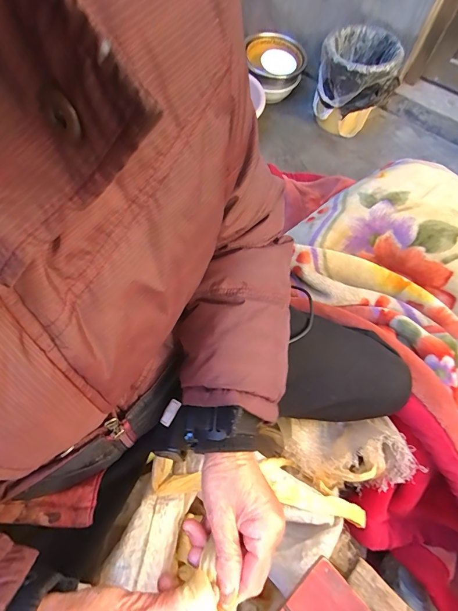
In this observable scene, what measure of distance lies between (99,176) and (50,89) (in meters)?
0.02

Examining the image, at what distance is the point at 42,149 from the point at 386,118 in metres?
1.38

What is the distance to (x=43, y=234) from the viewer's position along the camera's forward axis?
10.8 cm

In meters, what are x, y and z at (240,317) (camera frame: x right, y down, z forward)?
(0.010, 0.010, 0.278)

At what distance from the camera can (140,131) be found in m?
0.08

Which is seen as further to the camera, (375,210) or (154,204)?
(375,210)

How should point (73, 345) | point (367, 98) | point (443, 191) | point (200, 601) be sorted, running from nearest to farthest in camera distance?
point (73, 345), point (200, 601), point (443, 191), point (367, 98)

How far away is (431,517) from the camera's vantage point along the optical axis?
0.50 metres

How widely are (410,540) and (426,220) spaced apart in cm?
55.6

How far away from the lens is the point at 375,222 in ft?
2.19

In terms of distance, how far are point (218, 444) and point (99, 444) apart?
0.324 feet

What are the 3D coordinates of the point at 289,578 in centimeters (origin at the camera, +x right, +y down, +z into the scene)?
(5.7, 26.0, 31.4)

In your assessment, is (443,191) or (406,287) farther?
(443,191)

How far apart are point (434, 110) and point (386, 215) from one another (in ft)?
2.47

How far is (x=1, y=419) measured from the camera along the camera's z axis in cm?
14.0

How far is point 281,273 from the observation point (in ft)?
1.03

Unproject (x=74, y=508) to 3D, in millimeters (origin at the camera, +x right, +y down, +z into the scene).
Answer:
(-134, 176, 287)

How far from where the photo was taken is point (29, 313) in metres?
0.14

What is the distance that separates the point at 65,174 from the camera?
10.2 centimetres

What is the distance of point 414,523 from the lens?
1.663ft

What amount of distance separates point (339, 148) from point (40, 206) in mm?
1216

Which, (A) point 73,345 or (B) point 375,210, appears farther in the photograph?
(B) point 375,210

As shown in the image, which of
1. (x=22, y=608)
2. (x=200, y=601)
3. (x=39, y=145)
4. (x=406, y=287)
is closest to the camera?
(x=39, y=145)
